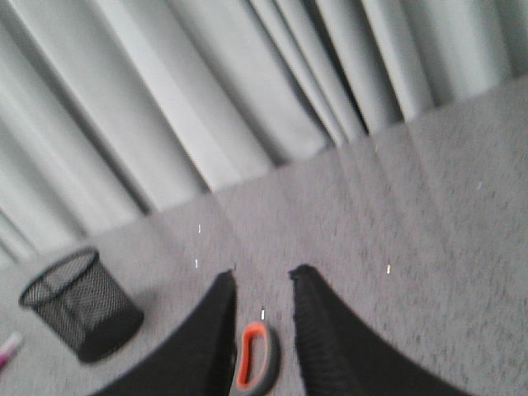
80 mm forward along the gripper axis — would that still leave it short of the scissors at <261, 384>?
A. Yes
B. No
A
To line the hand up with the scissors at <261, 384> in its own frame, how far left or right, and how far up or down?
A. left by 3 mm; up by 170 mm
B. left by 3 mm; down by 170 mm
B
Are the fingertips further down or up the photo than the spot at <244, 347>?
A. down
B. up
B
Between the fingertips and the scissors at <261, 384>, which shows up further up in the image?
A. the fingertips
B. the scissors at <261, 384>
A
